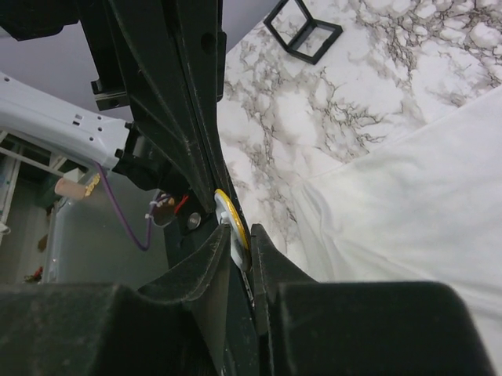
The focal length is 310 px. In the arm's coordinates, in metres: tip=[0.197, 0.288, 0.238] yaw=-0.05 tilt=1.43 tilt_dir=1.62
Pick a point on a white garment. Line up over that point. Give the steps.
White garment: pixel (410, 211)
Going straight down, the gripper lands at: (374, 299)
Gap right in the picture: about 0.055 m
Gap up in the picture: about 0.081 m
Picture right, in the arm's axes = (cos(yaw), sin(yaw)) = (cos(-0.05), sin(-0.05)) = (0.999, -0.050)
Picture up, in the arm's axes = (-sin(yaw), cos(yaw)) = (0.050, 0.999)
Move = gap right * picture right + gap up * picture up = 0.055 * (0.999, -0.050) + 0.081 * (0.050, 0.999) = (0.059, 0.078) m
Goal = tip + move = (0.197, 0.288) + (0.059, 0.078) = (0.256, 0.366) m
Length of the move = sqrt(0.059^2 + 0.078^2) = 0.098 m
Already lined up (within 0.02 m)? 0.098 >= 0.02, so no
